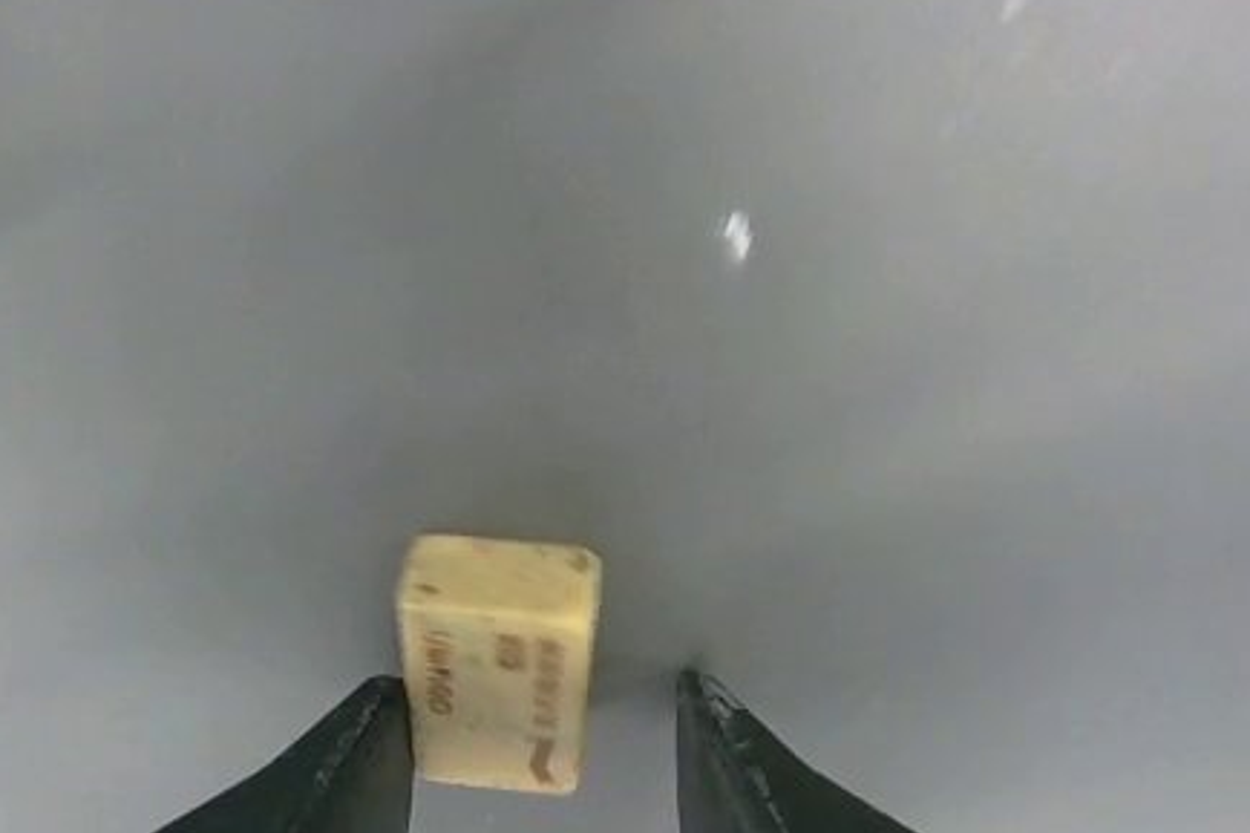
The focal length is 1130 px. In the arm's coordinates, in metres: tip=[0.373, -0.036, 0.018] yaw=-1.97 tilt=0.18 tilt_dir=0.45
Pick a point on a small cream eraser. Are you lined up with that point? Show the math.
Small cream eraser: pixel (502, 664)
Spot straight below the gripper: (540, 705)
Error right in the picture ≈ -0.003 m
Error up in the picture ≈ 0.016 m
Picture right, in the arm's axes = (cos(yaw), sin(yaw)) = (cos(-1.97), sin(-1.97)) = (-0.389, -0.921)
Picture up, in the arm's axes = (-sin(yaw), cos(yaw)) = (0.921, -0.389)
Move = error right × picture right + error up × picture up = -0.003 × (-0.389, -0.921) + 0.016 × (0.921, -0.389) = (0.016, -0.003) m
Goal = tip + move = (0.373, -0.036) + (0.016, -0.003) = (0.389, -0.039) m
Length of the move = √(0.016² + (-0.003)²) = 0.016 m
Lined up (within 0.02 m)? 0.016 < 0.02, so yes
